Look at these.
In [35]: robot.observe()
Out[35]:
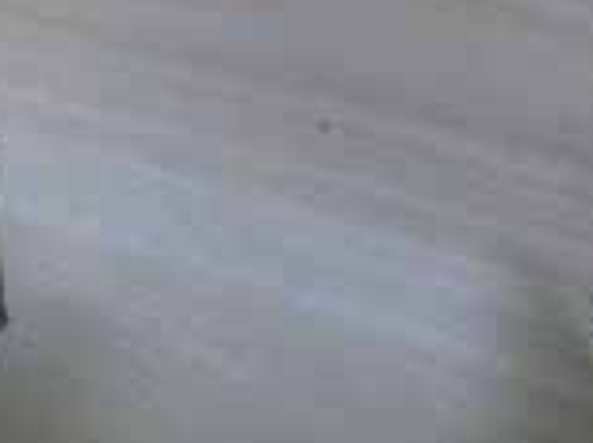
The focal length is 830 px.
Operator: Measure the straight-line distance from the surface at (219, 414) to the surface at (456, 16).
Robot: 7.4 centimeters.
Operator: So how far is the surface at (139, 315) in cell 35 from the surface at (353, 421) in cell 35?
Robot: 3.2 centimeters.
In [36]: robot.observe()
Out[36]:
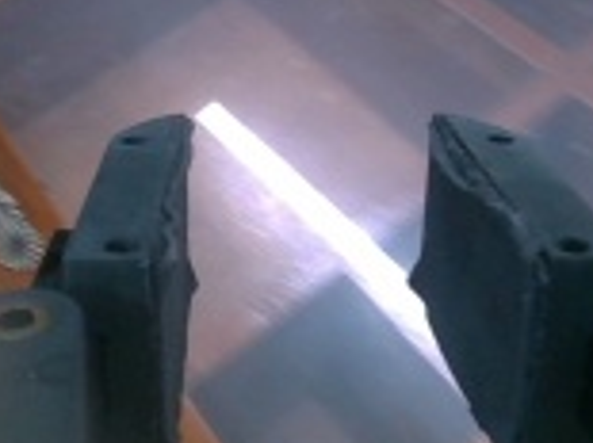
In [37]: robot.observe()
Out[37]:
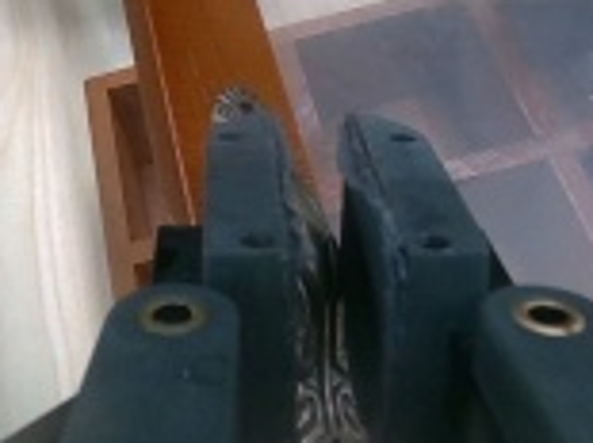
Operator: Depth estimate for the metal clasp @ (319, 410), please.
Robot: 9.5 centimeters.
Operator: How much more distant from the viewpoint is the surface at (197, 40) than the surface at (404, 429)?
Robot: 7.0 centimeters.
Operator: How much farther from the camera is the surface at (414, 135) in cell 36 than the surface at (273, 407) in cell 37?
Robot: 10.1 centimeters.
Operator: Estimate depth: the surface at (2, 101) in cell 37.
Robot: 32.5 centimeters.
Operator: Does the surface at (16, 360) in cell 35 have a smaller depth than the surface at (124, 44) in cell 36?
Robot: Yes.
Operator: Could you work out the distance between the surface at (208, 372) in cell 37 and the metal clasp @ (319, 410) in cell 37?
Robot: 3.3 centimeters.
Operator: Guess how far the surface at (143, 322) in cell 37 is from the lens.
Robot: 6.9 centimeters.
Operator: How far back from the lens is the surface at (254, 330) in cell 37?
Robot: 8.1 centimeters.
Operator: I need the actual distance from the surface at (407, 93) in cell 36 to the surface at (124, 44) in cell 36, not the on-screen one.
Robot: 7.5 centimeters.
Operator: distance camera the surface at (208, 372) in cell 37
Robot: 6.4 centimeters.
